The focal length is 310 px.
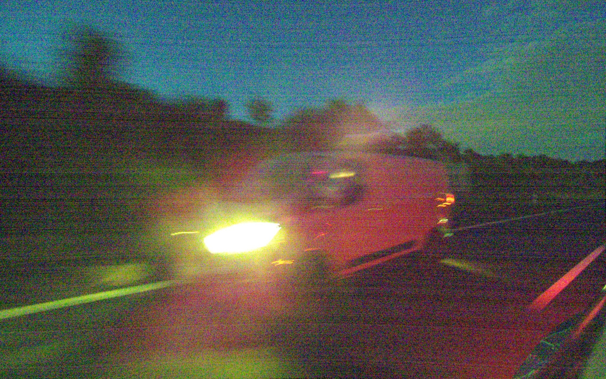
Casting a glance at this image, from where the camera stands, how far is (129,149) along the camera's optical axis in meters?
15.3

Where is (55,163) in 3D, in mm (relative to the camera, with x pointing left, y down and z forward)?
(9391, -828, 12074)

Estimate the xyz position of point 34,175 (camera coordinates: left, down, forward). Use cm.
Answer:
(961, -36, 1140)

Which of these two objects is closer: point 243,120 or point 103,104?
point 103,104

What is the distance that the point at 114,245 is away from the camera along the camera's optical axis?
774 centimetres

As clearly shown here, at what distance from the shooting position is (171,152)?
16865 mm

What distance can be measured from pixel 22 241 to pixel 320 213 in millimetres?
7996

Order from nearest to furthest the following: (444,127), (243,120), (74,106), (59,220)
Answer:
(59,220), (74,106), (243,120), (444,127)

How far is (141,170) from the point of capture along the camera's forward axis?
45.4 ft

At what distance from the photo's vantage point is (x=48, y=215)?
918 centimetres

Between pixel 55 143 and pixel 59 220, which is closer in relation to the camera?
pixel 59 220

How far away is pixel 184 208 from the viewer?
37.7ft

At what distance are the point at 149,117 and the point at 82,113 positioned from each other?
9.00ft

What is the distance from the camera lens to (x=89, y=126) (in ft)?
46.6

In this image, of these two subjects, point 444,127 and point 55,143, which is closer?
point 55,143

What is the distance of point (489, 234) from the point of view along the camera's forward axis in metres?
9.78

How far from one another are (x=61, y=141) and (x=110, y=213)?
485 centimetres

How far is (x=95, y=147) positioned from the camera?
1509 centimetres

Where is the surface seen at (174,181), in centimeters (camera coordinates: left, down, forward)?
(578, -21, 1451)

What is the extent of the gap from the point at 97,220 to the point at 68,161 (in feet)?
16.4

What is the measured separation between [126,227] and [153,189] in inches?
126

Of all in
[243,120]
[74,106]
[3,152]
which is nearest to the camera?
[3,152]

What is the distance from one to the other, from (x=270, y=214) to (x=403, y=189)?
2170mm
